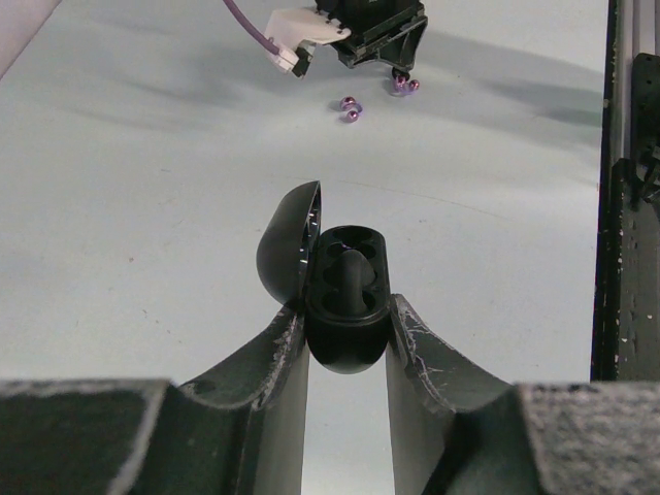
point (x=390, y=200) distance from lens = 47 cm.
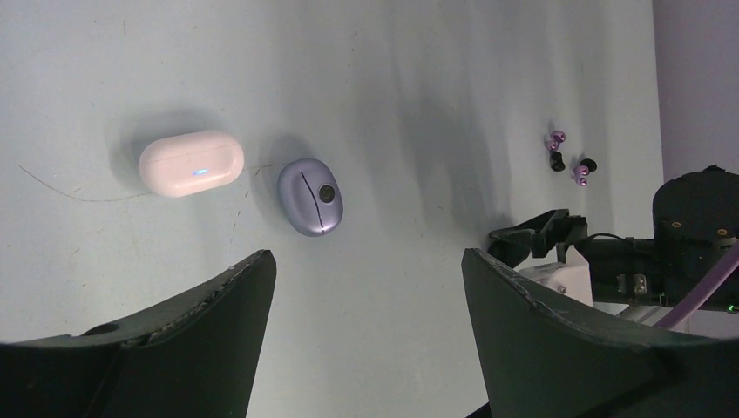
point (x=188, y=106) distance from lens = 27 cm.
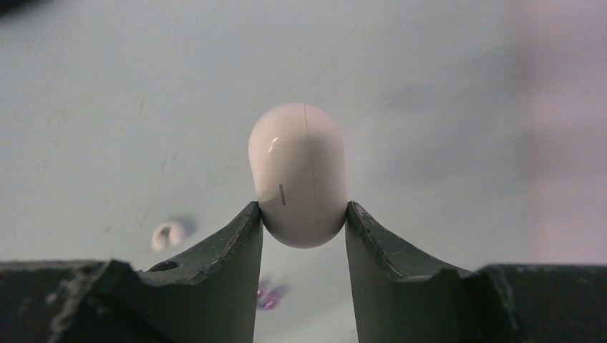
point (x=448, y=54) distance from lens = 37 cm.
